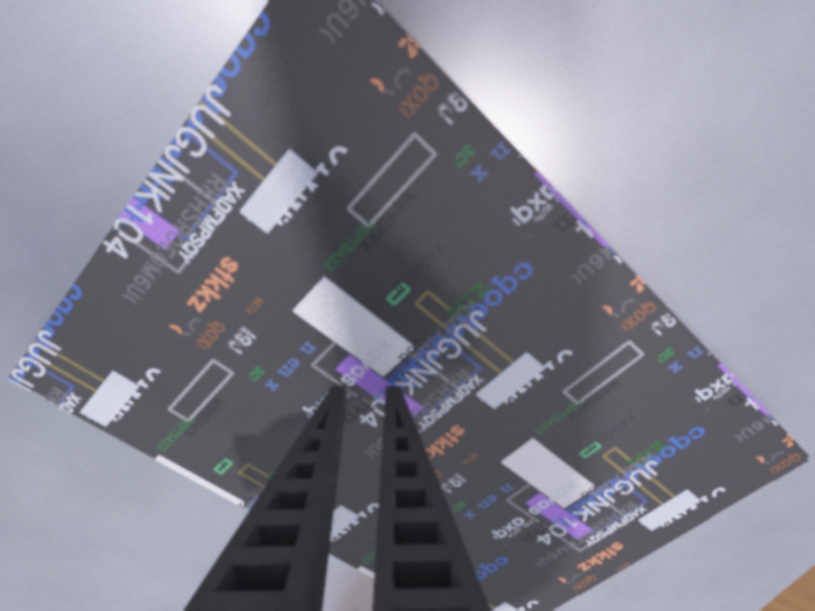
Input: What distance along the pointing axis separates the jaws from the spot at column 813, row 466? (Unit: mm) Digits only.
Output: 15
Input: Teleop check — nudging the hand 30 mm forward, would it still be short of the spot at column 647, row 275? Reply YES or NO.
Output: NO.
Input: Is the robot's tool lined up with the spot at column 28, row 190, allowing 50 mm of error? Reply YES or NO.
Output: NO.
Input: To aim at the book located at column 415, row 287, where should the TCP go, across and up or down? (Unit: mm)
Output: 12 right and 29 up
